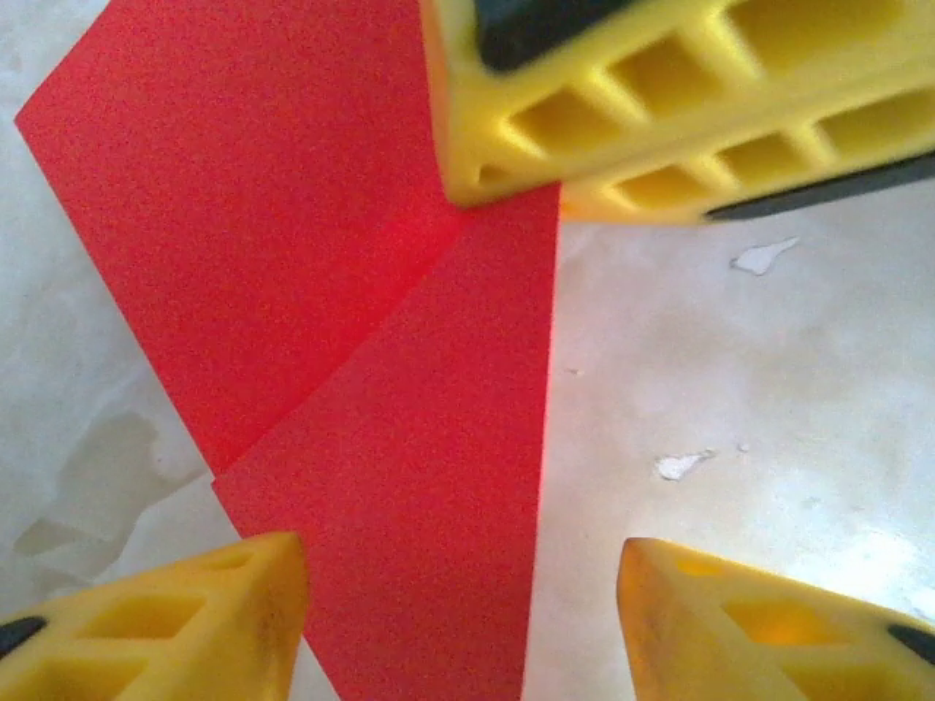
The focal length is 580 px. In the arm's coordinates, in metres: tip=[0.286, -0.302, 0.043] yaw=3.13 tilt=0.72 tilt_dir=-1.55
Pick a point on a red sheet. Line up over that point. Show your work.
Red sheet: pixel (322, 278)
Where the gripper would land: (467, 552)
Error right in the picture: about -0.032 m
Error up in the picture: about 0.060 m
Picture right, in the arm's axes = (cos(yaw), sin(yaw)) = (cos(3.13), sin(3.13)) = (-1.000, 0.012)
Picture up, in the arm's axes = (-sin(yaw), cos(yaw)) = (-0.012, -1.000)
Move = error right * picture right + error up * picture up = -0.032 * (-1.000, 0.012) + 0.060 * (-0.012, -1.000) = (0.031, -0.060) m
New position = tip + move = (0.286, -0.302) + (0.031, -0.060) = (0.317, -0.362) m
Distance to move = sqrt(0.031^2 + (-0.060)^2) = 0.068 m
Lined up before the move (within 0.02 m)? 0.068 >= 0.02, so no
